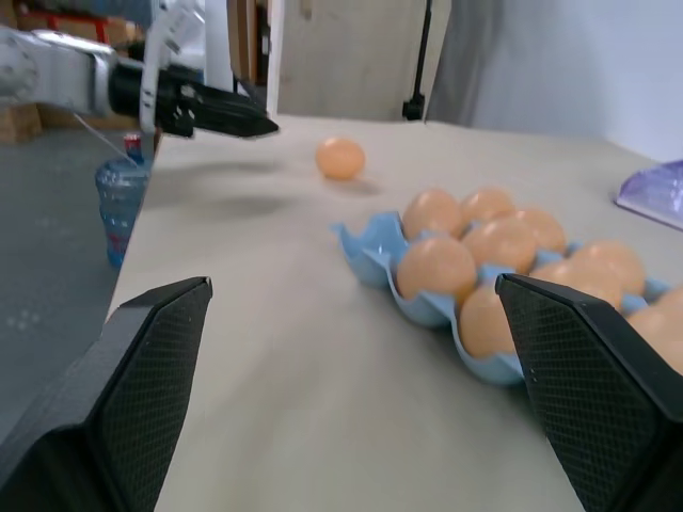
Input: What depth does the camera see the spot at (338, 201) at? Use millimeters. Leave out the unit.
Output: 396
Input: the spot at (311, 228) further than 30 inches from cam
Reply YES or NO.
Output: NO
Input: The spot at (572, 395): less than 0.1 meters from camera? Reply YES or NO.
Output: YES
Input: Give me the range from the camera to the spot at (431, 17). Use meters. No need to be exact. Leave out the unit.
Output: 0.97
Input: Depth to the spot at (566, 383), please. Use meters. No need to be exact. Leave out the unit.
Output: 0.07
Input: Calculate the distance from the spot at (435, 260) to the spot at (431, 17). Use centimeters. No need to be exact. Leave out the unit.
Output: 94
